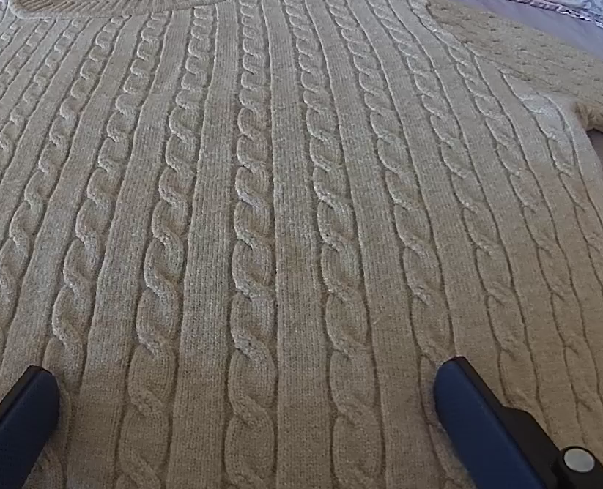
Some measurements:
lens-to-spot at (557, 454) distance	7 cm
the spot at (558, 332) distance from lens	13 cm
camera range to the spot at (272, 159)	17 cm
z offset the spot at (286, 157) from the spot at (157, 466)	7 cm
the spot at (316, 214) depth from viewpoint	15 cm
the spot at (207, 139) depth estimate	17 cm
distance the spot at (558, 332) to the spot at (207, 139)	15 cm
